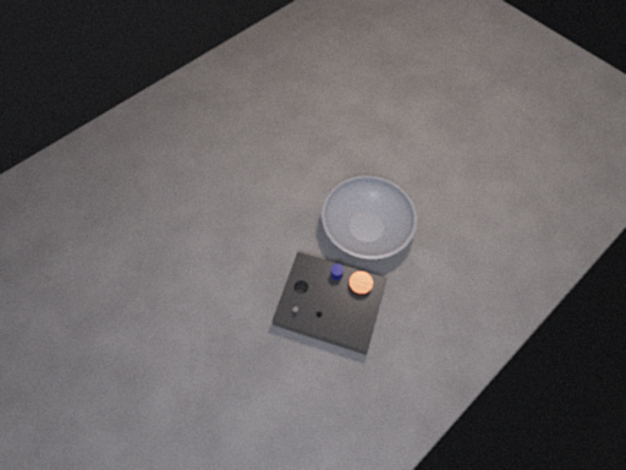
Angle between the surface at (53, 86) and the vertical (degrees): 0°
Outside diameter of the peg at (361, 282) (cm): 3.2 cm
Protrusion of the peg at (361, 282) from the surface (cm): 1.2 cm
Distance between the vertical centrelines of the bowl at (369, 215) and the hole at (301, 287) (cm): 14.4 cm
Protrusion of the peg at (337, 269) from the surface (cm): 1.9 cm
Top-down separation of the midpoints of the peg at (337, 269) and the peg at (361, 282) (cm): 3.6 cm
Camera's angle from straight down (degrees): 27°
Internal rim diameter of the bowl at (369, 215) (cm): 13.0 cm
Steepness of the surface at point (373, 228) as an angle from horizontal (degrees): 0°
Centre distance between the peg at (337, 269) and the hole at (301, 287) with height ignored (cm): 5.3 cm
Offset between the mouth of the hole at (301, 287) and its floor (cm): 1.8 cm
